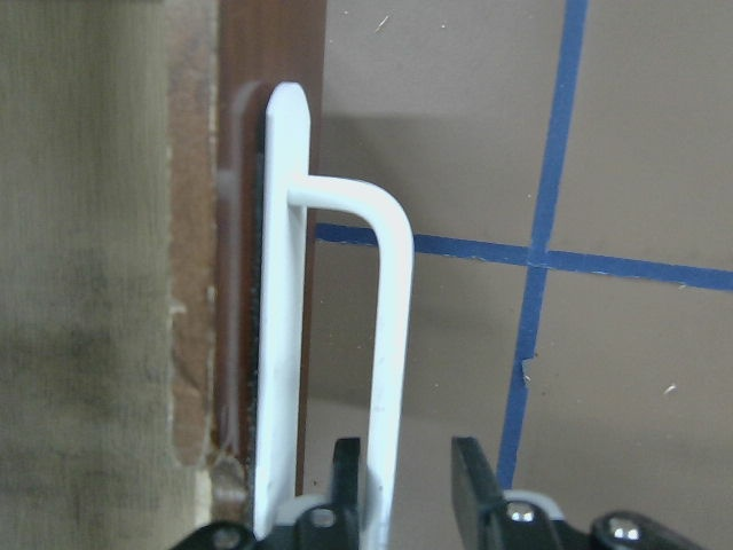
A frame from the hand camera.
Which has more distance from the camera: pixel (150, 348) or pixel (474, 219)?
Pixel (474, 219).
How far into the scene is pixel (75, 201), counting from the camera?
17.7 cm.
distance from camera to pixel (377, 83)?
27.5 cm.
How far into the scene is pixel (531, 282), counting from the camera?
27.6 cm.
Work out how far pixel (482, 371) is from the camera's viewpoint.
28.8 cm.
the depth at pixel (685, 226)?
25.7 cm.
